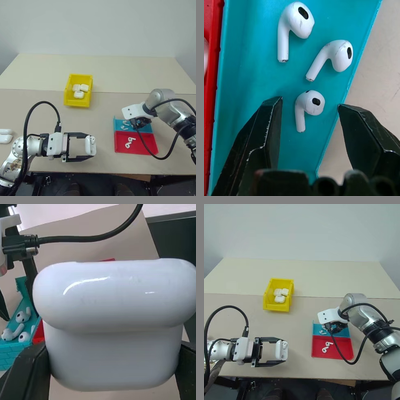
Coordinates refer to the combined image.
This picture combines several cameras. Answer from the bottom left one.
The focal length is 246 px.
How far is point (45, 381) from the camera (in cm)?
8.6
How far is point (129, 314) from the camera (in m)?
0.07
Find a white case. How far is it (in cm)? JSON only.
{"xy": [117, 318], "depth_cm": 7.1}
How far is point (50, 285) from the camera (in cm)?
7.0
